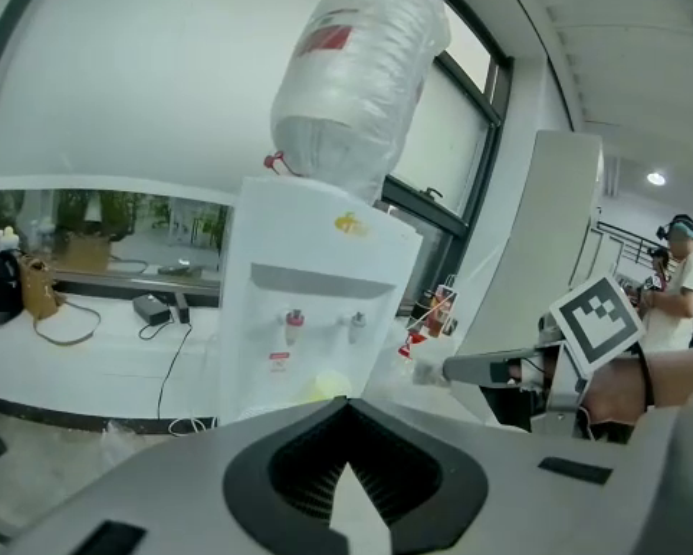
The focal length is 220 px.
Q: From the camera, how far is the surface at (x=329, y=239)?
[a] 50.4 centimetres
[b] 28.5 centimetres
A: b
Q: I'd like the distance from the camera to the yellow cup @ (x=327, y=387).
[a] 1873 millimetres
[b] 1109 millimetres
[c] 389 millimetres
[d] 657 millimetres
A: c
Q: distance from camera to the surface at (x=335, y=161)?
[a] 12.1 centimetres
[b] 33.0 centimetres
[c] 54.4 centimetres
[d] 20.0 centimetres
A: b
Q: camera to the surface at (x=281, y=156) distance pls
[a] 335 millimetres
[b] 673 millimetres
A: a
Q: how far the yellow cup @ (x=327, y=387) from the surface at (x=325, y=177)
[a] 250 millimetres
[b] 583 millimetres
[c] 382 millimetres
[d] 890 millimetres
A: c
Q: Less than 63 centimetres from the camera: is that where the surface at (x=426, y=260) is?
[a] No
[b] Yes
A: a
